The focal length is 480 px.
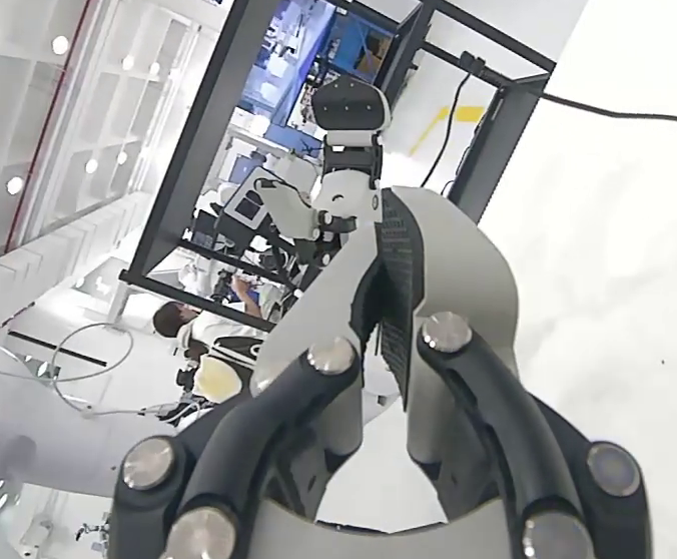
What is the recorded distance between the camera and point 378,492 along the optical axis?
0.673 metres

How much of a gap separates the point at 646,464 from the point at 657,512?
27 millimetres

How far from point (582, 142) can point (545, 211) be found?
8.3 centimetres

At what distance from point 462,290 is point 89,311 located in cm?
550.4

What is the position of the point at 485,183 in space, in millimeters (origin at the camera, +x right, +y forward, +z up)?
(324, 1043, 204)

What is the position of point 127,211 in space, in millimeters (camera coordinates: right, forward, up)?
(-2228, 5461, 718)

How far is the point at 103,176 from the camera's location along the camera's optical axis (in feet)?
17.529

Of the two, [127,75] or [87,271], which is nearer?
[127,75]

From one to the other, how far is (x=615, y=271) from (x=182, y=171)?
0.819 m

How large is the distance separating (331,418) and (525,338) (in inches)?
16.71

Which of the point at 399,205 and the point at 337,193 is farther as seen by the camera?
the point at 337,193

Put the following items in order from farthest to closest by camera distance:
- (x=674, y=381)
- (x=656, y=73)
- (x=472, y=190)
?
(x=472, y=190) > (x=656, y=73) > (x=674, y=381)

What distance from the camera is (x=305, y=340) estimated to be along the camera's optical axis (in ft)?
0.318

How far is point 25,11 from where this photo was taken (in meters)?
3.536

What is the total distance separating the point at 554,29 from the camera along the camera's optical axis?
5.500ft

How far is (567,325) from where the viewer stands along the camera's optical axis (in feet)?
1.360

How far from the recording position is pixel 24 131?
4249 mm

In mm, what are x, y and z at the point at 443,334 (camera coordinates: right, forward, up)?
(18, 86, -10)

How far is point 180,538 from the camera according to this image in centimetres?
6.6

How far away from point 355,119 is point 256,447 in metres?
0.287

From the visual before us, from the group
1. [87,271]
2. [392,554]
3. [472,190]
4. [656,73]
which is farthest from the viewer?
[87,271]

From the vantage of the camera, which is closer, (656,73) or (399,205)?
(399,205)

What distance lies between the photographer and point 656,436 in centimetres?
30.2
